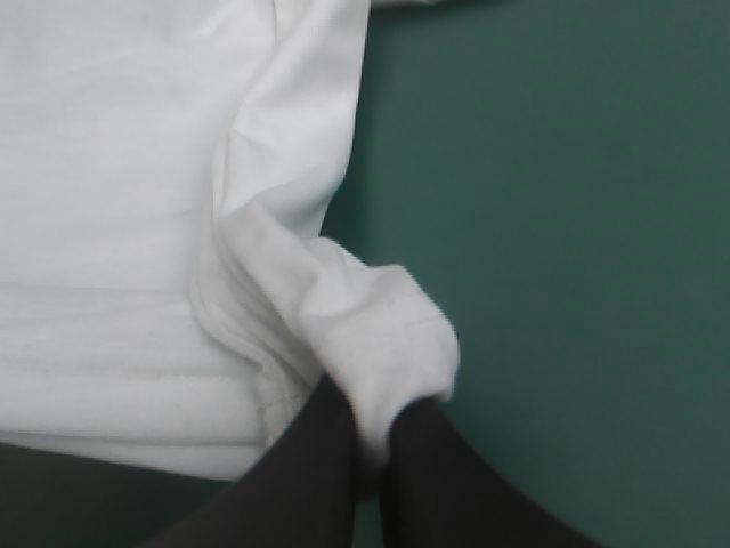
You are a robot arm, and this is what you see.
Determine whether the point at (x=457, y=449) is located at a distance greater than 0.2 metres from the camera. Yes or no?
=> no
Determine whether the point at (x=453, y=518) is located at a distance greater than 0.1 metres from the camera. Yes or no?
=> no
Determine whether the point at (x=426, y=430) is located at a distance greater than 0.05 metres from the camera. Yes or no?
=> yes
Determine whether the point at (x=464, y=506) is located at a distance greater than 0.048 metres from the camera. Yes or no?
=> yes
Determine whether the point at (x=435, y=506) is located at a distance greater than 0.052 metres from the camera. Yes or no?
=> yes
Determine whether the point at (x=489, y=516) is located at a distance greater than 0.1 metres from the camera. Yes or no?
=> no
